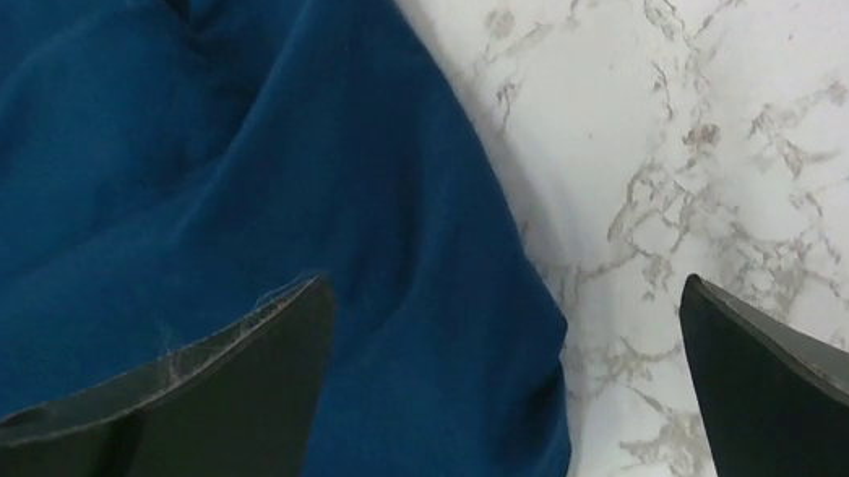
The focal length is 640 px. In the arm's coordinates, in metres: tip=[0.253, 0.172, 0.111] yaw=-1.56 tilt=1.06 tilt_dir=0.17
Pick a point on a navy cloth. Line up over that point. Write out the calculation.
Navy cloth: pixel (236, 141)
Going straight down, the gripper lands at: (579, 305)
Error right in the image ≈ -0.118 m
Error up in the image ≈ 0.061 m
Image right, in the arm's axes = (cos(yaw), sin(yaw)) = (cos(-1.56), sin(-1.56)) = (0.011, -1.000)
Image up, in the arm's axes = (-sin(yaw), cos(yaw)) = (1.000, 0.011)
Move = error right × image right + error up × image up = -0.118 × (0.011, -1.000) + 0.061 × (1.000, 0.011) = (0.060, 0.119) m
Target = tip + move = (0.253, 0.172) + (0.060, 0.119) = (0.313, 0.291) m
Distance to move = √(0.060² + 0.119²) = 0.133 m
Lined up to begin with (within 0.02 m)? 0.133 ≥ 0.02, so no
